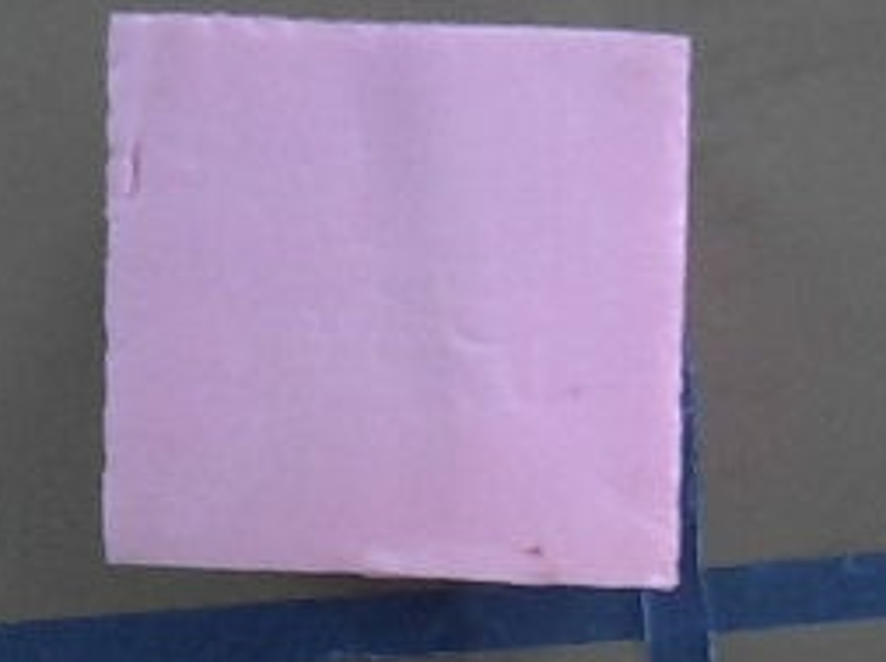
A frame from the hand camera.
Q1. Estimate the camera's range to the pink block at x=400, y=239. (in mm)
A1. 174 millimeters

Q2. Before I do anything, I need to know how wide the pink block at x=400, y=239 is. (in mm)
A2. 62 millimeters

